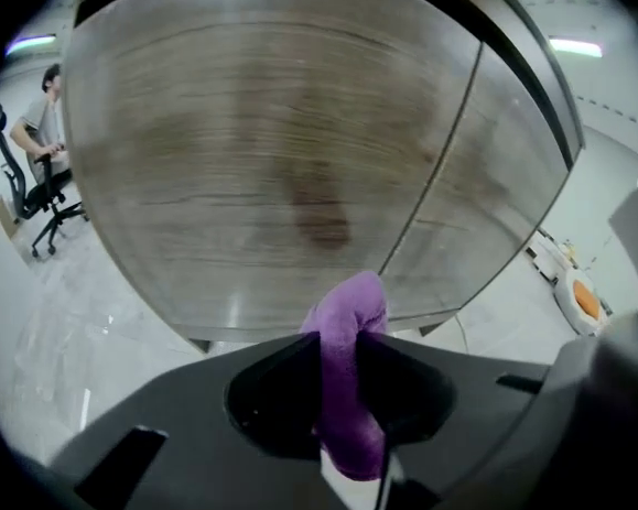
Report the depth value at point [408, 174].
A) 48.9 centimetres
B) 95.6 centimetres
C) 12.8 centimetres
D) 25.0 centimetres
C)
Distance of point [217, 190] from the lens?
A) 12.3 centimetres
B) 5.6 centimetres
A)
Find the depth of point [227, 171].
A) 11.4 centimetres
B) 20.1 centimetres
A)
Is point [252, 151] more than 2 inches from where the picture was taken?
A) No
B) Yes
B)
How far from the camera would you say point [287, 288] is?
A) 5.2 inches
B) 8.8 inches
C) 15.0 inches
B)
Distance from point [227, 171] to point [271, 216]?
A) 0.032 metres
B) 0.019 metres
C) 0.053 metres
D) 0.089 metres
C)
